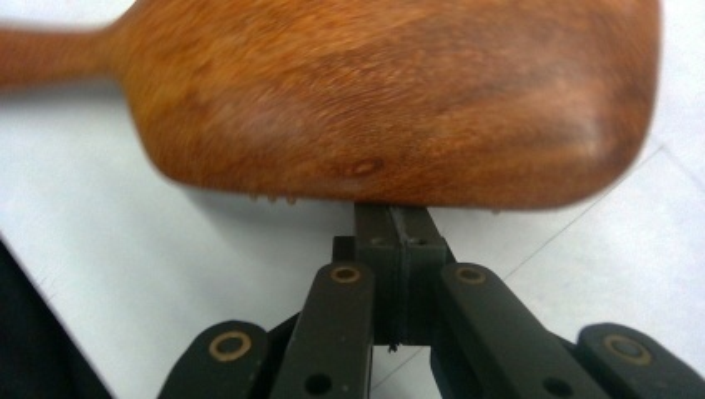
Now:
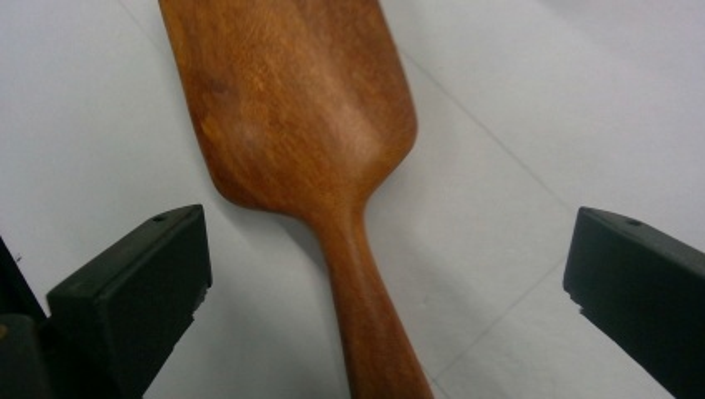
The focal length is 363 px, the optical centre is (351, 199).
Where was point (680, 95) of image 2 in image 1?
out of view
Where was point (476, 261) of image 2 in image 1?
hidden
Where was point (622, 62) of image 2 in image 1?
out of view
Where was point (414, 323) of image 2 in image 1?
hidden
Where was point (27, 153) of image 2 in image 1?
out of view
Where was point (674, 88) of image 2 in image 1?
out of view
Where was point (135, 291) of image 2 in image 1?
on the gripper
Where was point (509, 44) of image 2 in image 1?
out of view
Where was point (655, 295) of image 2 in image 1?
on the gripper
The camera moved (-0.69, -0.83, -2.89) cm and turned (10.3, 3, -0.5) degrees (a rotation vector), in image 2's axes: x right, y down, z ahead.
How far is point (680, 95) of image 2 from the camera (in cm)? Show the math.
Match in image 1: out of view, so can't triangulate
Depth by eye ~ 16.8 cm
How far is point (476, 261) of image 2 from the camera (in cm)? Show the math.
Match in image 1: hidden, so can't triangulate
Depth by eye ~ 15.4 cm
